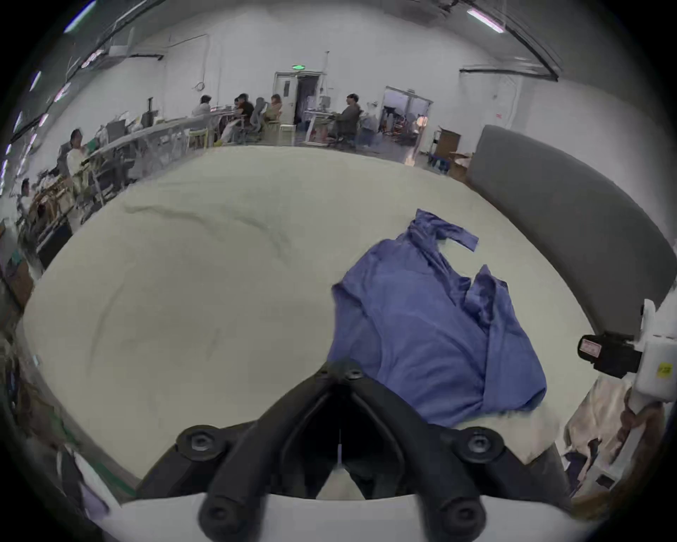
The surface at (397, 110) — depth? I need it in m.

5.066

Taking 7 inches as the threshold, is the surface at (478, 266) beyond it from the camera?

Yes

